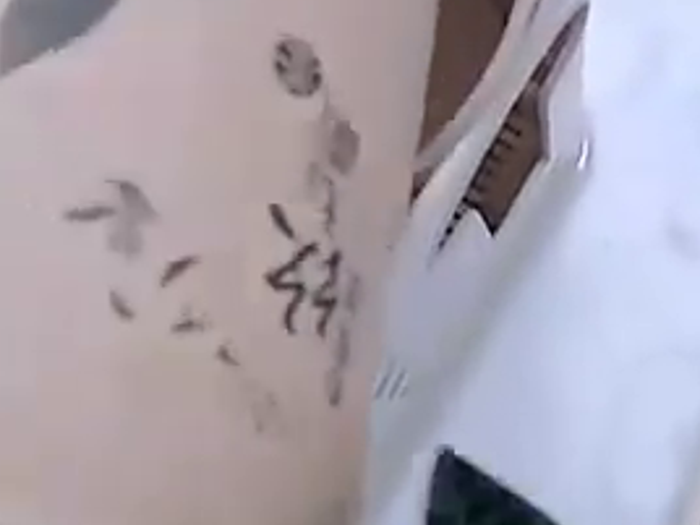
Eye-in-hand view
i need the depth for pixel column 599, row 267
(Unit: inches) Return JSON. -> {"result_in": 11.9}
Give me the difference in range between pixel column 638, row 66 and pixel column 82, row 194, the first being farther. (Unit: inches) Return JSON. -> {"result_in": 7.7}
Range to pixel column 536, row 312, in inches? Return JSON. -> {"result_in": 12.0}
